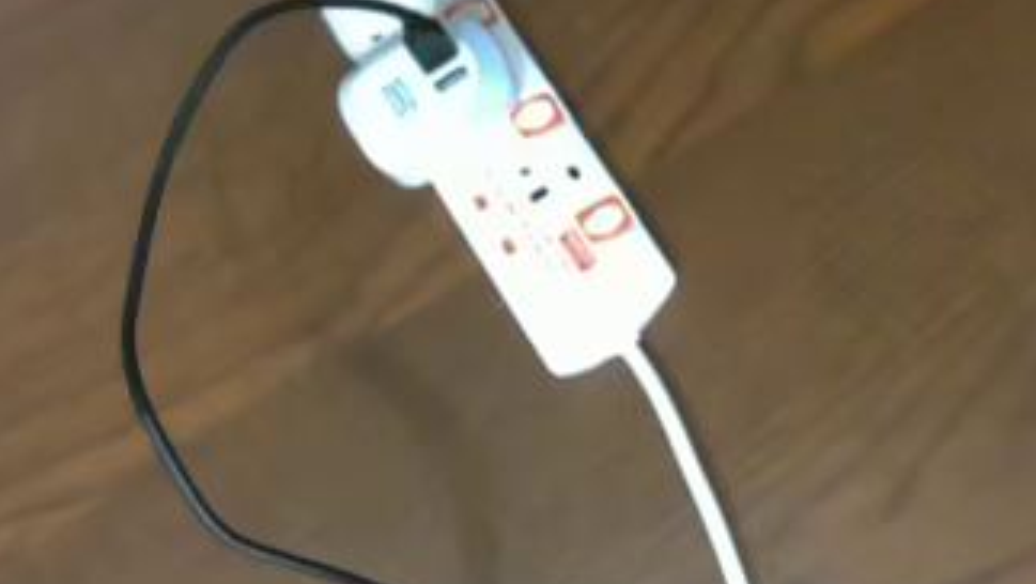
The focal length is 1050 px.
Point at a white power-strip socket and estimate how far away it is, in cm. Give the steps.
Location: (537, 203)
Edge pixels: (438, 189), (567, 105)
Size in the image = sqrt((567 - 438)**2 + (189 - 105)**2) = 154 px
Actual size ~ 6.5 cm
Distance = focal length * actual size / size in the image = 1050 * 6.5 / 154 = 44.3 cm
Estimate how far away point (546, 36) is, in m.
0.47
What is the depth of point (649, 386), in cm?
43.3
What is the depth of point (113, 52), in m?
0.49
